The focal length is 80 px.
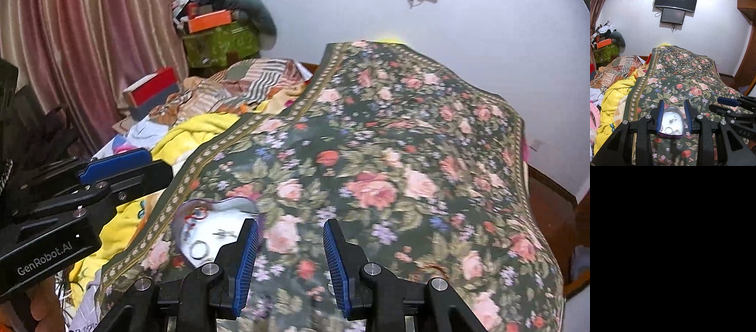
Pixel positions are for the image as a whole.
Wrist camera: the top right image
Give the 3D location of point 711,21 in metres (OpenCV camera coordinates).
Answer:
(0.763, -1.241, 1.060)

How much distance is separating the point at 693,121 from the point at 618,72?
83.2cm

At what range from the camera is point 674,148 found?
0.16 metres

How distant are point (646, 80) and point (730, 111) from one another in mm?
359

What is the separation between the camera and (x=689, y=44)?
55.72 inches

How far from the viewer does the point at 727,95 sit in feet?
1.16

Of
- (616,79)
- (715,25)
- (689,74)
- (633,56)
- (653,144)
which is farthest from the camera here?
(715,25)

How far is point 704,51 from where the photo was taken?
1.52 m

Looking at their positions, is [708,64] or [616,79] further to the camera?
[708,64]

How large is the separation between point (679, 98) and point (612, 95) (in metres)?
0.33

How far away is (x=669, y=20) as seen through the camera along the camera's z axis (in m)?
1.02

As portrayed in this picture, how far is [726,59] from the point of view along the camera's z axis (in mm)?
1626

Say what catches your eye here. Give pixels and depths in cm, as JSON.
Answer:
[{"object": "floral bedspread", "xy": [687, 79], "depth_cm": 39.5}]

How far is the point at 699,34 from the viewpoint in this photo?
4.198 feet

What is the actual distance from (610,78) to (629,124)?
697 millimetres

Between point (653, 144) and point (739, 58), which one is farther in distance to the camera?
point (739, 58)

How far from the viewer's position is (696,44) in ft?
4.62

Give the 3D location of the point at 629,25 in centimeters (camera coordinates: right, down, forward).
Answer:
(-83.4, -109.9, 102.8)
